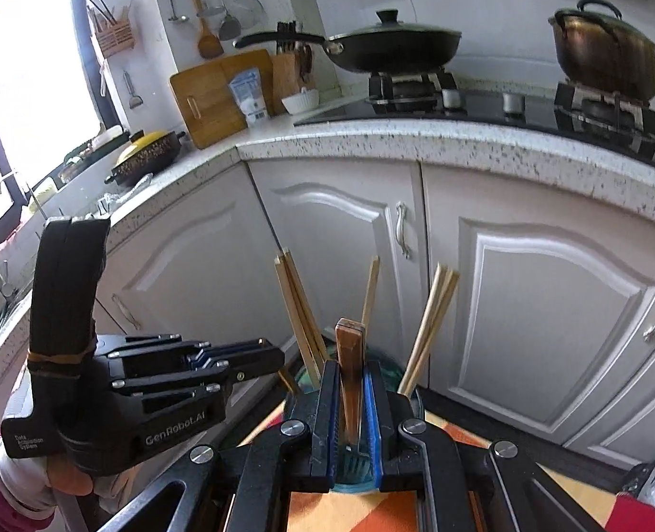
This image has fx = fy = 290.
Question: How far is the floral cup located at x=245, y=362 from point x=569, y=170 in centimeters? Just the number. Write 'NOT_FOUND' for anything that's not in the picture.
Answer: NOT_FOUND

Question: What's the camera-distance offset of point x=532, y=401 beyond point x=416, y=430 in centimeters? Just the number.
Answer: 41.6

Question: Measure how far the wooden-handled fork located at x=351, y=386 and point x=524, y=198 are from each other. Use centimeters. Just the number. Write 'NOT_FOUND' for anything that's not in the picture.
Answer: 33.0

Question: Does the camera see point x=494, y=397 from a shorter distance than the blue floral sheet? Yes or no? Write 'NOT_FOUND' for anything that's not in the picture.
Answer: NOT_FOUND

